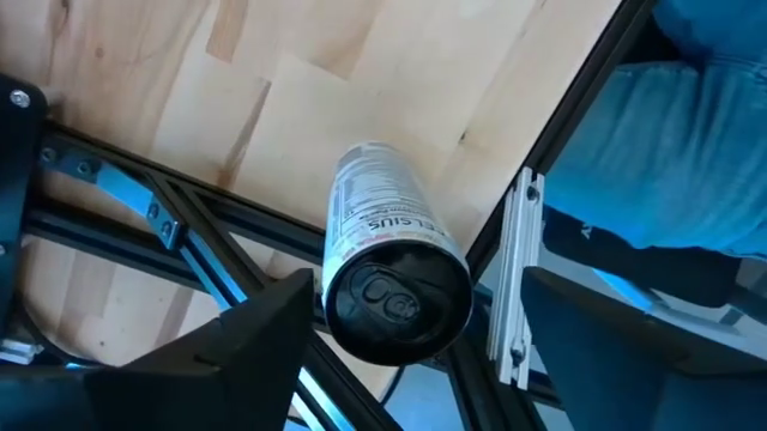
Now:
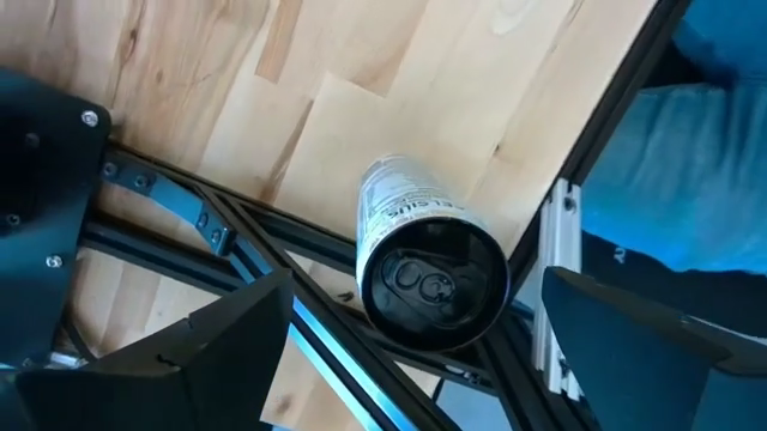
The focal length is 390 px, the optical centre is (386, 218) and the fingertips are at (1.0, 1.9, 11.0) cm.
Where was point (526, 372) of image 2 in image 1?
[480, 365]
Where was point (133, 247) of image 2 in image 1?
[83, 235]
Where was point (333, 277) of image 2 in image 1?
[295, 264]
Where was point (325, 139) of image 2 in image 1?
[286, 123]
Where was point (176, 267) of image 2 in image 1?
[132, 256]
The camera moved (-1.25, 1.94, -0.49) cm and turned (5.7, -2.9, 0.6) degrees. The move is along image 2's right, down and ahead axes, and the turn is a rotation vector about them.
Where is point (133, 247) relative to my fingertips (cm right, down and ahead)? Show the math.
Same point in image 1: (83, 235)
Lens distortion: small
Without the rotation = (83, 235) rotated by (-5.7, 2.9, -0.6) degrees = (111, 276)
Disparity in y = 276 - 247 = 29 px
Pixels from centre = 276 - 218 = 58 px
Depth = (focal length * move down - pixels from centre * move ahead) / disparity = (390 * 1.94 - 58 * (-0.49)) / 29 = (756.6 - (-28.42)) / 29 = 785.02 / 29 = 27.1 cm
Right of the camera: about -17.8 cm
Down from the camera: about 2.0 cm
From the fingertips = (right, down, depth) - fingertips = (-17.8, 2.0, 27.1) - (1.0, 1.9, 11.0) = (-18.8, 0.1, 16.1) cm
Is that point where the fingertips would close? no
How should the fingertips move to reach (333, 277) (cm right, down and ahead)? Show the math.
Same point in image 1: (295, 264)
Lens distortion: small
Without the rotation = (295, 264) rotated by (-5.7, 2.9, -0.6) degrees = (315, 304)
Disparity in y = 304 - 277 = 27 px
Pixels from centre = 304 - 218 = 86 px
Depth = (focal length * move down - pixels from centre * move ahead) / disparity = (390 * 1.94 - 86 * (-0.49)) / 27 = (756.6 - (-42.14)) / 27 = 798.74 / 27 = 29.6 cm
Right of the camera = (x - centre x) * depth / focal length = (333 - 386) * 29.6 / 390 = -4.0 cm
Down from the camera = (y - centre y) * depth / focal length = (277 - 218) * 29.6 / 390 = 4.5 cm
From the fingertips = (right, down, depth) - fingertips = (-4.0, 4.5, 29.6) - (1.0, 1.9, 11.0) = (-5.0, 2.6, 18.6) cm
Is that point where the fingertips would close? no
